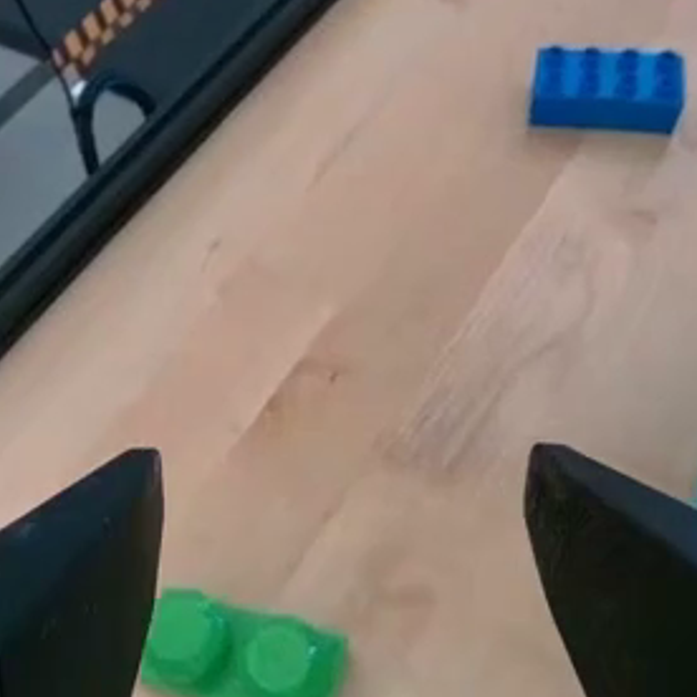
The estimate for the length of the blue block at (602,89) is 62 mm.
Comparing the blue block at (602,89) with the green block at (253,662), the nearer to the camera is the green block.
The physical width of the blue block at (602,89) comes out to 35 mm.
